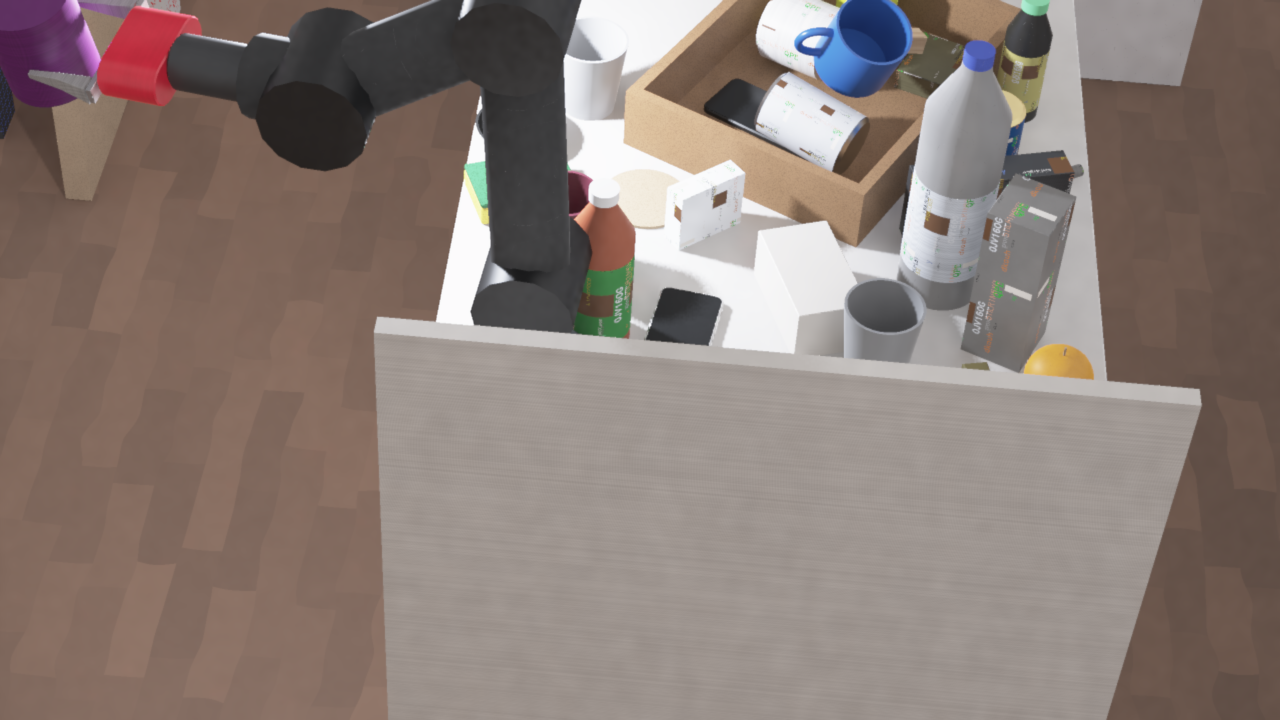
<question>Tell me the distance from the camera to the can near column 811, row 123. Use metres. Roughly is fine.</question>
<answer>2.7m.</answer>
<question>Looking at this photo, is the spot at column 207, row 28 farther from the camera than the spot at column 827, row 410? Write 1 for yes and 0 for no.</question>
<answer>1</answer>
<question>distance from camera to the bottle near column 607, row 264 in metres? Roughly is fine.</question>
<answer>2.4m.</answer>
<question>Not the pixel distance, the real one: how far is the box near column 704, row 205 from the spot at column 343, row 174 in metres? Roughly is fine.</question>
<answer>1.5m.</answer>
